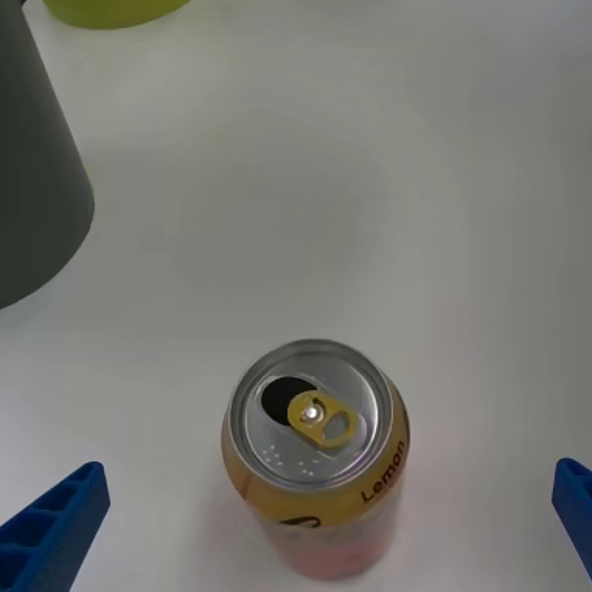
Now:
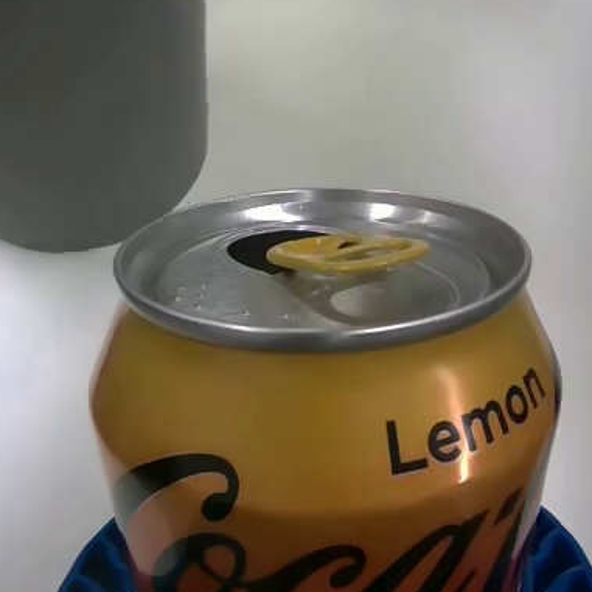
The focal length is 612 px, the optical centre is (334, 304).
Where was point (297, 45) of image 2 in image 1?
[162, 115]
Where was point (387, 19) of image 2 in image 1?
[238, 78]
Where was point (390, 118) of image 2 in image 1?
[251, 149]
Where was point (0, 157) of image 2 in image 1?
out of view
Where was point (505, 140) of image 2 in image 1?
[356, 141]
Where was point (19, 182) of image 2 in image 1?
out of view
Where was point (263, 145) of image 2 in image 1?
[140, 196]
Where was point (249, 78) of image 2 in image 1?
[123, 149]
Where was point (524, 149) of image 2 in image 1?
[374, 144]
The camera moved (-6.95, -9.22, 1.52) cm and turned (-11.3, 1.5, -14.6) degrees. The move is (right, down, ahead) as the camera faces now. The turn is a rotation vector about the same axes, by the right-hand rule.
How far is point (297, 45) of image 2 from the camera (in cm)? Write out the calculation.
Match in image 1: (162, 115)
Lens distortion: small
Corrected for the turn = (162, 115) rotated by (11.3, -1.5, 14.6) degrees = (203, -74)
Shift in y = -74 - 45 = -119 px
Pixels from centre = -74 - 304 = -378 px
Depth = (focal length · move down - pixels from centre · move ahead) / shift = (612 · (-9.22) - (-378) · 1.52) / (-119) = (-5642.64 - (-574.56)) / (-119) = -5068.08 / (-119) = 42.6 cm
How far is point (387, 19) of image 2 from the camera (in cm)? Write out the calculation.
Match in image 1: (238, 78)
Lens distortion: small
Corrected for the turn = (238, 78) rotated by (11.3, -1.5, 14.6) degrees = (294, -94)
Shift in y = -94 - 19 = -113 px
Pixels from centre = -94 - 304 = -398 px
Depth = (focal length · move down - pixels from centre · move ahead) / shift = (612 · (-9.22) - (-398) · 1.52) / (-113) = (-5642.64 - (-604.96)) / (-113) = -5037.68 / (-113) = 44.6 cm
